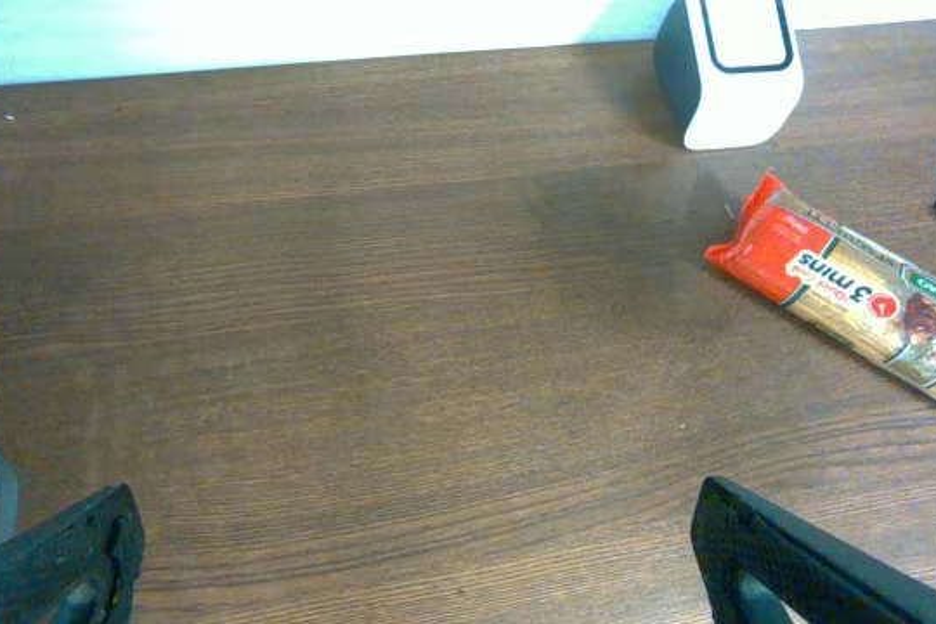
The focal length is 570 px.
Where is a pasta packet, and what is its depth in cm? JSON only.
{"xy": [798, 257], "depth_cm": 40.9}
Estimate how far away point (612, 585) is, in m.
0.337
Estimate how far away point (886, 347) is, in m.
0.391
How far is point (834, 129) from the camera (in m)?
0.513
